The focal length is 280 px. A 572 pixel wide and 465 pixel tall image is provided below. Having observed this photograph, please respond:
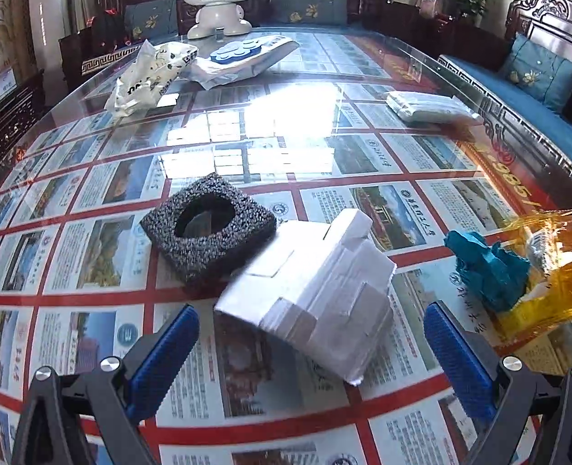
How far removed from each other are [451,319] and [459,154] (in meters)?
0.251

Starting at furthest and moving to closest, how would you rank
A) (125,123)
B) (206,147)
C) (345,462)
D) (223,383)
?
(125,123), (206,147), (223,383), (345,462)

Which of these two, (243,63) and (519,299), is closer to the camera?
(519,299)

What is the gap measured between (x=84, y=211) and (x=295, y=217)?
186 mm

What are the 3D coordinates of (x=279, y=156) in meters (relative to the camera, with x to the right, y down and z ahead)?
(-0.006, -0.068, 0.246)

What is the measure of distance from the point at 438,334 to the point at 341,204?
5.10 inches

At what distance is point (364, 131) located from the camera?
0.282 metres

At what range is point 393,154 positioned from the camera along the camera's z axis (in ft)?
0.834

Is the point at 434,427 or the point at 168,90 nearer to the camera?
the point at 434,427

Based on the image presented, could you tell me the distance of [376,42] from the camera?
2.335 feet

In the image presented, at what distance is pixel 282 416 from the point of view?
0.370ft

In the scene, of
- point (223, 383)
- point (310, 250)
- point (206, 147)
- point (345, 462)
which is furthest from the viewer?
point (206, 147)

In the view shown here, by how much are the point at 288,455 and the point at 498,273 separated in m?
0.142

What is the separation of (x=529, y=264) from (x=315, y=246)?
12.7cm

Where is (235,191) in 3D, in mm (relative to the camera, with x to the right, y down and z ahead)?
(-34, -27, 185)

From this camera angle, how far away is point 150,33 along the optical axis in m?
1.360

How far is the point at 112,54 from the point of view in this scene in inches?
44.76

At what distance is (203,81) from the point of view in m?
0.336

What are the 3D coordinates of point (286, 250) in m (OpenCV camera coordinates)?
(0.000, 0.010, 0.154)

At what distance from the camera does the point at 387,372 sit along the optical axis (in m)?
0.125

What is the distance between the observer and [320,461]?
0.318 feet

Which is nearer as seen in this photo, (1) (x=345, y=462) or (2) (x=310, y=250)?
(1) (x=345, y=462)

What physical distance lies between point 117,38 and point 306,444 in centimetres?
208.6
